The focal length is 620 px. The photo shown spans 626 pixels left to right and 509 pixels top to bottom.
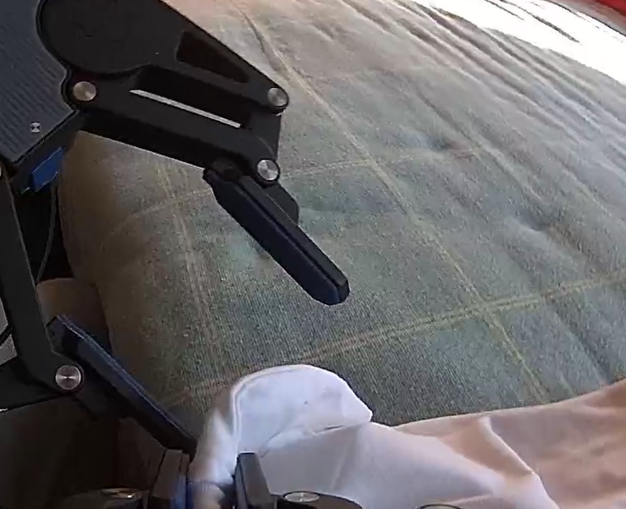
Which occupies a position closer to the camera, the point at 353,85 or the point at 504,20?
the point at 353,85

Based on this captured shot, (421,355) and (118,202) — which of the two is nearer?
(421,355)

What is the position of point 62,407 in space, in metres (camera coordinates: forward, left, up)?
(0.367, 0.157, -0.096)

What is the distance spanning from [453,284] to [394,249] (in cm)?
4.4

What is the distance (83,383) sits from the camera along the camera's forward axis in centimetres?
16.5

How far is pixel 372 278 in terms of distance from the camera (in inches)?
14.04

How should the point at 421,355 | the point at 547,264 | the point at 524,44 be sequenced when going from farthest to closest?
the point at 524,44, the point at 547,264, the point at 421,355

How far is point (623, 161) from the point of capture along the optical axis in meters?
0.498

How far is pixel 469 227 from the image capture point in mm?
403

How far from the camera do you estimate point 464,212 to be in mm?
417

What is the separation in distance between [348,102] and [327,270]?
0.354 m

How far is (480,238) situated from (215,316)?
17.6 cm

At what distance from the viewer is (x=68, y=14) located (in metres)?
0.181

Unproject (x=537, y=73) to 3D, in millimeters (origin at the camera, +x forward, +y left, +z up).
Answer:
(632, -245, 196)

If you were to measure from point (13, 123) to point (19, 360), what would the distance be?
0.230 feet

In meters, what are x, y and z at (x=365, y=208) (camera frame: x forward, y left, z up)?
(0.412, -0.035, 0.030)

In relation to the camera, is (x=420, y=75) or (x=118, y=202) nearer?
(x=118, y=202)

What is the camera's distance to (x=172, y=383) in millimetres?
308

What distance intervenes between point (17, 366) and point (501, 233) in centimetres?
31.8

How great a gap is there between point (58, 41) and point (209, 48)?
0.164 ft

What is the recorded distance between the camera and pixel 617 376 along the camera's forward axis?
306mm

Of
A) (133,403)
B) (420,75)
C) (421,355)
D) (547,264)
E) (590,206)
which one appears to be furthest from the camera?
(420,75)

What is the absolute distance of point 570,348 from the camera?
0.319 metres
